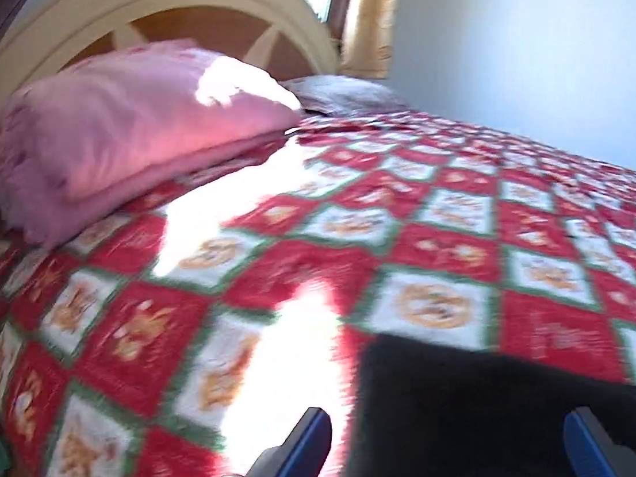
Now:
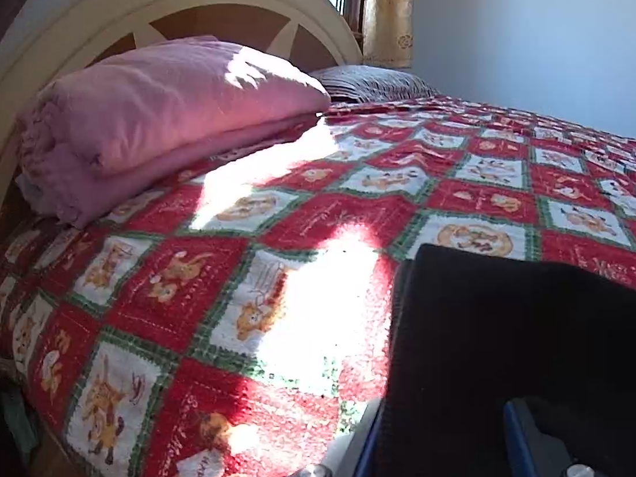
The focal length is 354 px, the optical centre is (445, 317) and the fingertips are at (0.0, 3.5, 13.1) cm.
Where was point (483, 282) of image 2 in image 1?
[433, 377]
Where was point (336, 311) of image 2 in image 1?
[296, 387]
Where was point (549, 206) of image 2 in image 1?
[512, 258]
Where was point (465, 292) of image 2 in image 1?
[415, 387]
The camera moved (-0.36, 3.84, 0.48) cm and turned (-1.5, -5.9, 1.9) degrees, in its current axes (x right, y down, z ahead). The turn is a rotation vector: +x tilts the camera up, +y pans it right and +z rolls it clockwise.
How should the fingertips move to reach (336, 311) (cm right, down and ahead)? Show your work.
Same point in image 1: (296, 387)
Lens distortion: too large to triangulate
Estimated depth ≈ 17.4 cm
Right of the camera = (x − centre x) × depth ÷ focal length = (336 − 445) × 17.4 ÷ 354 = -5.4 cm
Down from the camera = (y − centre y) × depth ÷ focal length = (311 − 317) × 17.4 ÷ 354 = -0.3 cm
Offset = (right, down, depth) − fingertips = (-5.4, -0.3, 17.4) − (0.0, 3.5, 13.1) = (-5.4, -3.8, 4.3) cm
Between the fingers? no
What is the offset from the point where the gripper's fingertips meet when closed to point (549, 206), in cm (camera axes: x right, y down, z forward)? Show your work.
Same point in image 1: (512, 258)
Lens distortion: too large to triangulate
Estimated depth ≈ 31.7 cm
Right of the camera ≈ 10.0 cm
Down from the camera ≈ -10.7 cm
Offset = (right, down, depth) − fingertips = (10.0, -10.7, 31.7) − (0.0, 3.5, 13.1) = (10.0, -14.2, 18.6) cm
Between the fingers? no
